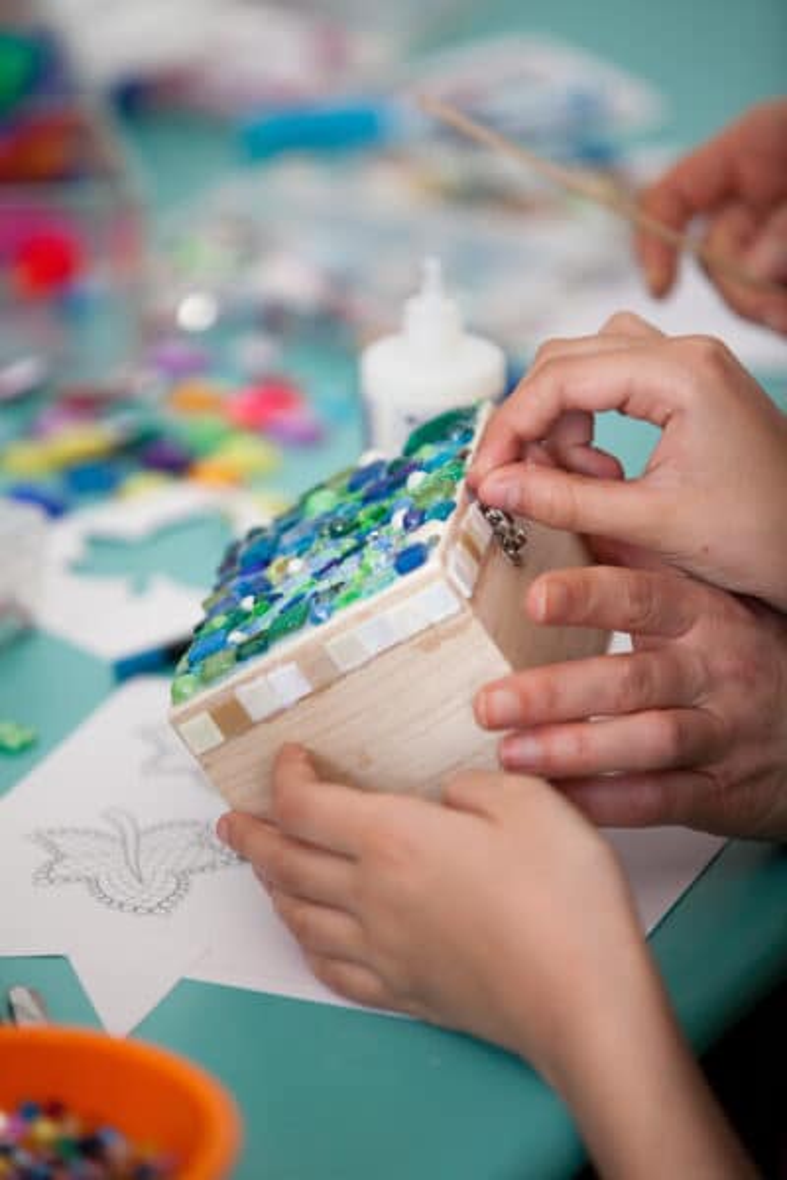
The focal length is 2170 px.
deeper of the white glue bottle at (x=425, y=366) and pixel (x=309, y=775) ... the white glue bottle at (x=425, y=366)
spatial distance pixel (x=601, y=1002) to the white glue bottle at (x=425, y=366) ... 0.253 metres
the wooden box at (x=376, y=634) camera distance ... 0.573 metres
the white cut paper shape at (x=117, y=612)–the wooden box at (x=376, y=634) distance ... 0.232 metres
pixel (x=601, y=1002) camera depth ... 0.542 metres
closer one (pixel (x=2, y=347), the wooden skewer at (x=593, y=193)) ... the wooden skewer at (x=593, y=193)
